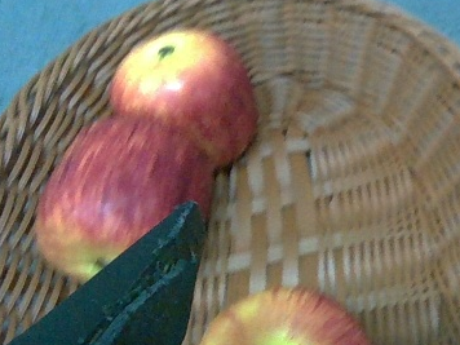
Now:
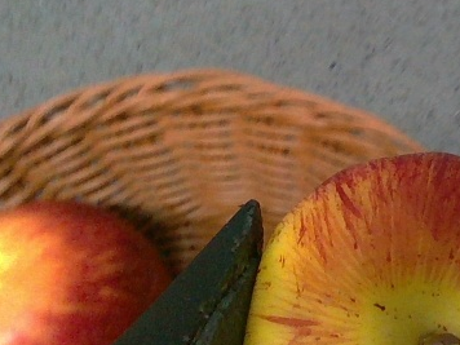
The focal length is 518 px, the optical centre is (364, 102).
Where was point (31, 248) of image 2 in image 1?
[200, 37]
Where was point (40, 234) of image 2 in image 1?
[202, 33]
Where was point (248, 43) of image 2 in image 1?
hidden
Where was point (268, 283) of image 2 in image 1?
moved
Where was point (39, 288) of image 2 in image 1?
[210, 51]
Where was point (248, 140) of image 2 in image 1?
[297, 16]
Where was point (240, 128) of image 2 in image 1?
[293, 8]
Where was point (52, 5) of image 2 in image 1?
out of view
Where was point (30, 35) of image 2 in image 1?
out of view
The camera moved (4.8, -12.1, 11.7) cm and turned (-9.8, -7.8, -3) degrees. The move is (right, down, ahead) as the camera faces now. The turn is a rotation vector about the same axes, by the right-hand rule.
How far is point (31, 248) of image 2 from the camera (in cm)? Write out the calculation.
Match in image 1: (200, 37)
Lens distortion: too large to triangulate
Estimated depth ~ 14.1 cm
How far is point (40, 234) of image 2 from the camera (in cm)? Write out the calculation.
Match in image 1: (202, 33)
Lens distortion: small
Corrected for the turn = (202, 33) rotated by (9.8, 7.8, 3) degrees = (278, -63)
Disparity in y = -63 - 234 = -297 px
Pixels from centre = -63 - 102 = -165 px
Depth = (focal length * move down - pixels from centre * move ahead) / disparity = (518 * (-12.1) - (-165) * 11.7) / (-297) = (-6267.8 - (-1930.5)) / (-297) = -4337.3 / (-297) = 14.6 cm
